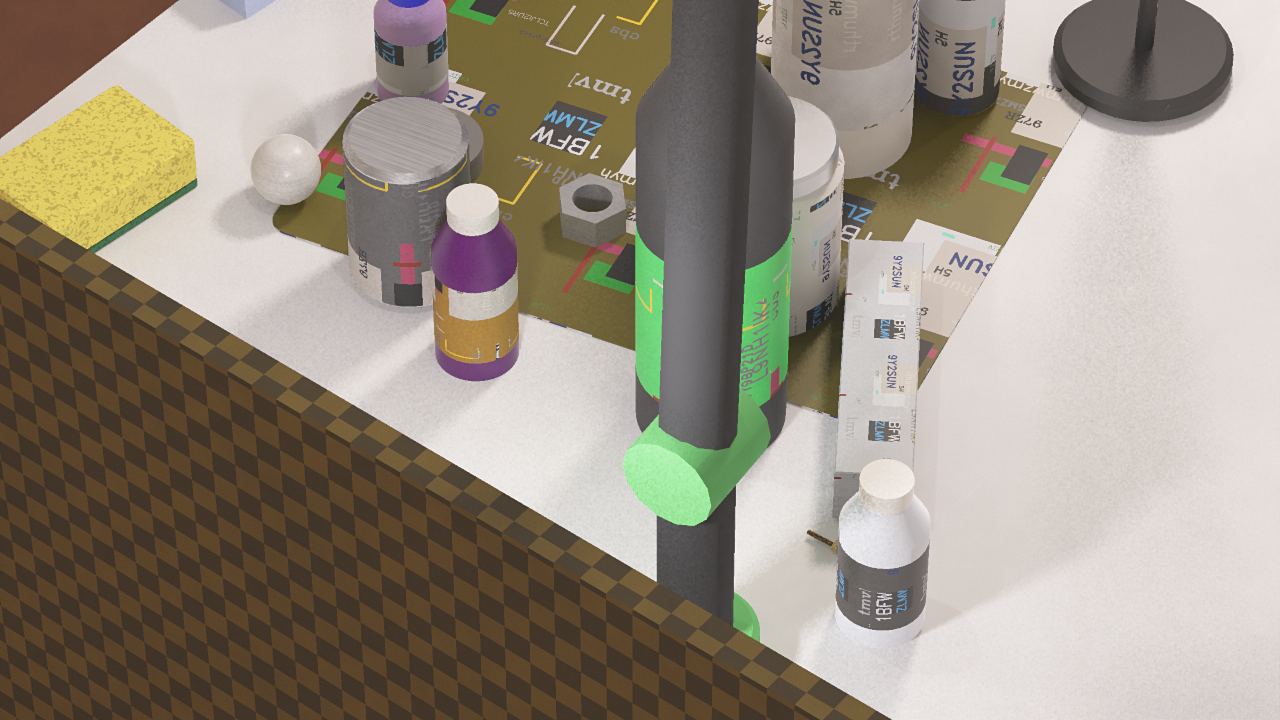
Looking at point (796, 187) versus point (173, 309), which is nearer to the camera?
point (173, 309)

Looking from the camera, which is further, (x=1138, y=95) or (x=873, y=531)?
(x=1138, y=95)

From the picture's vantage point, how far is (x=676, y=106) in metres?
2.442

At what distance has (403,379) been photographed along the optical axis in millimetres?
2920

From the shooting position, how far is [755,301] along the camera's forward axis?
2.784 metres

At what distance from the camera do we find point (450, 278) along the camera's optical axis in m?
2.864

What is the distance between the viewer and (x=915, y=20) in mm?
2986

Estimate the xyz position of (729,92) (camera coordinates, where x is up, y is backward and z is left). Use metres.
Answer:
(0.131, -2.424, -0.044)

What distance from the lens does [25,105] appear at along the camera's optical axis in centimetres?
422.2

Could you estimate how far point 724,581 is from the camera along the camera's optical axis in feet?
8.831

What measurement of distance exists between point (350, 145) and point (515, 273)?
12.4cm

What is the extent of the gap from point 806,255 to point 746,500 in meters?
0.151

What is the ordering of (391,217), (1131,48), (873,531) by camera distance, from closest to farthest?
(873,531) < (391,217) < (1131,48)

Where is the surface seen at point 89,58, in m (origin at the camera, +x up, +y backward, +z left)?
(0.259, -4.264, 0.473)

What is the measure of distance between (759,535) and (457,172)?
0.920 ft

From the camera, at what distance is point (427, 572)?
93.13 inches

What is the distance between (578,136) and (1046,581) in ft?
1.493
